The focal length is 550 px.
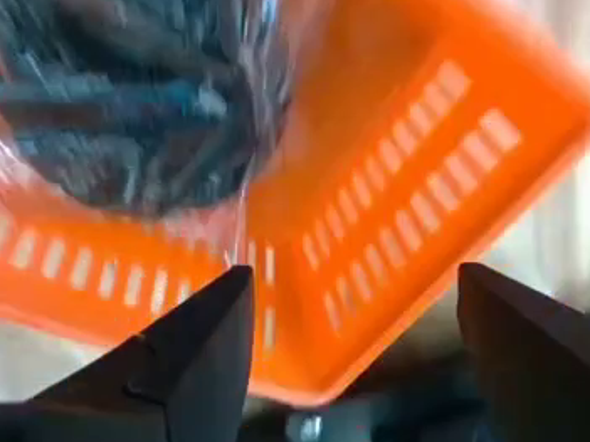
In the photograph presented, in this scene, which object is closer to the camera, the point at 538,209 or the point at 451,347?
the point at 538,209

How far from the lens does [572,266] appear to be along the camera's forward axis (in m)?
0.222

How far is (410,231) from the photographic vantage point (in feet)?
0.489

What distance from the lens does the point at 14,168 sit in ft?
0.522

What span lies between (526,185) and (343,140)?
2.59 inches

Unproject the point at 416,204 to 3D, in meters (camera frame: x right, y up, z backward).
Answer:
(0.034, 0.005, -0.151)

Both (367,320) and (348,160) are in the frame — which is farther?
(348,160)

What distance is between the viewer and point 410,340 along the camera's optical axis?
0.235 metres

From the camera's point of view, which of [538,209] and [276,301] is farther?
[538,209]

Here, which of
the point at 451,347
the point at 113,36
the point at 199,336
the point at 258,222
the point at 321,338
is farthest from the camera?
the point at 451,347

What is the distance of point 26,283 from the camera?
0.136m

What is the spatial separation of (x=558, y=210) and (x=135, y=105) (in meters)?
0.155

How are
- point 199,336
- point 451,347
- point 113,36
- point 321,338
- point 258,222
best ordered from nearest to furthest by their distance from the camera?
point 199,336
point 113,36
point 321,338
point 258,222
point 451,347

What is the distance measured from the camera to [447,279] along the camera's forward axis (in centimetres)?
13.6

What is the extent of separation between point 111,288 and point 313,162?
0.238 feet

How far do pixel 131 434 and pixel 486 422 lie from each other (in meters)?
0.197

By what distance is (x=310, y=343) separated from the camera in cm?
16.7

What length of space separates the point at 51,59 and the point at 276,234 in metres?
0.091

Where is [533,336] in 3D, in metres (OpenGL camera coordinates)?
(0.034, -0.016, -0.077)

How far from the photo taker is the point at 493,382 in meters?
0.090

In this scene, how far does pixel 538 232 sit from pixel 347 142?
8.9cm

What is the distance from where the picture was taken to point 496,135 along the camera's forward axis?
0.133 meters

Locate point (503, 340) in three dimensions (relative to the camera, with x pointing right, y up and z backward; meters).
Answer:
(0.033, -0.019, -0.085)
